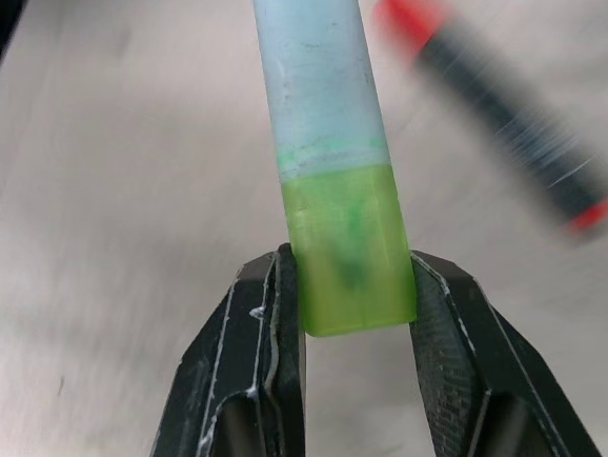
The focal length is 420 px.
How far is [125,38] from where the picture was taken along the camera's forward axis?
174 millimetres

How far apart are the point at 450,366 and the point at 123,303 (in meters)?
0.119

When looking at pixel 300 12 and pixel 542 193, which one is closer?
pixel 300 12

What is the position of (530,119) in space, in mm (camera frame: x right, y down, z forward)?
(88, -42, 158)

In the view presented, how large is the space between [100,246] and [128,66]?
0.077 m

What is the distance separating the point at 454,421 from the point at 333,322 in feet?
0.094

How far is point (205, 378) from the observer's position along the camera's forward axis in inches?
2.39

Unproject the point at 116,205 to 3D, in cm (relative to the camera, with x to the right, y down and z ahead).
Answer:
(-7.1, -0.9, 15.6)

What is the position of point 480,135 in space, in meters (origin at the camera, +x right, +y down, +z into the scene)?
(0.069, -0.036, 0.158)

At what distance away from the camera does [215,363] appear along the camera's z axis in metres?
0.062

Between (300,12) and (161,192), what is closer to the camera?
(300,12)

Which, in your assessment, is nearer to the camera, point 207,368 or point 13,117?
point 207,368

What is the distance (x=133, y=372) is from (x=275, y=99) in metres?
0.105

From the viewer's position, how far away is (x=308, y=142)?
0.090m

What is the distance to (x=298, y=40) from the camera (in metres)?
0.092

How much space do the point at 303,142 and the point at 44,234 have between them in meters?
0.120

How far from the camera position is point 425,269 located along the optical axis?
0.082 metres

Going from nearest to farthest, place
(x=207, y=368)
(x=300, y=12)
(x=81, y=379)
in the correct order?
(x=207, y=368), (x=300, y=12), (x=81, y=379)

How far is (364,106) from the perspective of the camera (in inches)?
3.59

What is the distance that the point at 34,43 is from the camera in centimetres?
17.6

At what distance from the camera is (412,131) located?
159 millimetres

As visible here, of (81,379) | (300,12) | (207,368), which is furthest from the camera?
(81,379)

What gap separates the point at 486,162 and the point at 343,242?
9.7 centimetres
